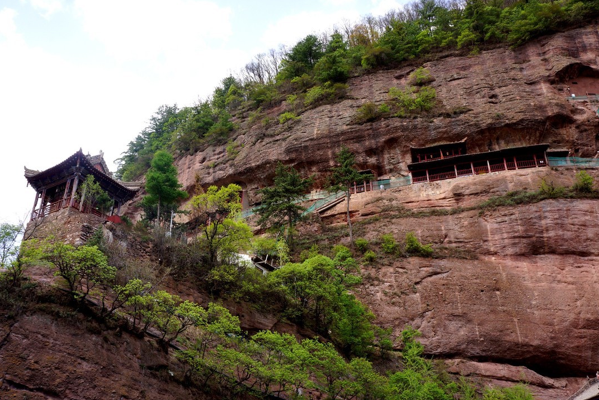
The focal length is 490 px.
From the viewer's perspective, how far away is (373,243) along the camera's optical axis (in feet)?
101

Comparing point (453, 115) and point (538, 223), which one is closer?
point (538, 223)

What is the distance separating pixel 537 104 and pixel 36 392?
35472 mm

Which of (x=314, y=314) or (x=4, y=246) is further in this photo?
(x=314, y=314)

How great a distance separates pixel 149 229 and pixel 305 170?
15077mm

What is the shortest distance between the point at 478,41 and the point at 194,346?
38671 mm

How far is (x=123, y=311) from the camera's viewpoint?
17.3 metres

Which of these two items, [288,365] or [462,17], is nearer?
[288,365]

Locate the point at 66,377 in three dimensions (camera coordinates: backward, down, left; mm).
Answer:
(-13910, 5057, 6648)

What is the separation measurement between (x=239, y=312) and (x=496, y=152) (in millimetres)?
21948

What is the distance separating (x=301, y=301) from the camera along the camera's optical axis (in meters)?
23.9

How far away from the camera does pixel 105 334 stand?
1586 centimetres

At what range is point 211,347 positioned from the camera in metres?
18.2

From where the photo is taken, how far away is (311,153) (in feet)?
127

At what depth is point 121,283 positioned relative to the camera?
1876cm

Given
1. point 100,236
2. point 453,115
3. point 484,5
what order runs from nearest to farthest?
point 100,236, point 453,115, point 484,5

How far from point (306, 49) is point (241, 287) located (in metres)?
35.5

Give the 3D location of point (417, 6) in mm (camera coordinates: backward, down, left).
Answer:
(-59374, -23107, -14095)

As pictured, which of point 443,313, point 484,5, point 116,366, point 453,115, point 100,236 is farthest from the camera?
point 484,5

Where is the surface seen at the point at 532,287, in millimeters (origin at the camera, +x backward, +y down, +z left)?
(-25992, 4572, -12141)

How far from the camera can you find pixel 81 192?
26.2 metres

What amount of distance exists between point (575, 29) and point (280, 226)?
30.1 m

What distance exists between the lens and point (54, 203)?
2683cm
